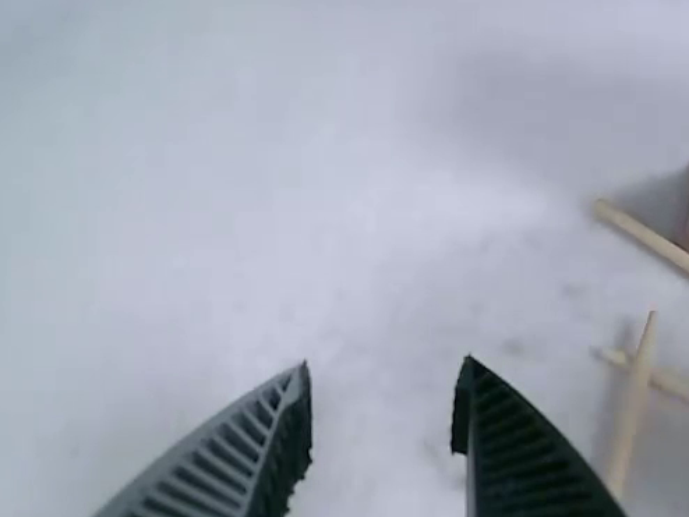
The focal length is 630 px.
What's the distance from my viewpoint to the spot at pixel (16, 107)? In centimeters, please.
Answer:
Estimated at 39.7 centimeters.
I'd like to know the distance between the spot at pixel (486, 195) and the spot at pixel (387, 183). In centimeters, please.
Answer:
Somewhere around 4.6 centimeters.
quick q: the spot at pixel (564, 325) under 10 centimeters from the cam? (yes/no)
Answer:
No
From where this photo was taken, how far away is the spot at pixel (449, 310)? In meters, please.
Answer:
It's roughly 0.238 meters from the lens.
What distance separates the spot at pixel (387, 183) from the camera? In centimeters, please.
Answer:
Estimated at 28.9 centimeters.
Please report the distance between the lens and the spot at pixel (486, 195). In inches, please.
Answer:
Looks like 10.7 inches.
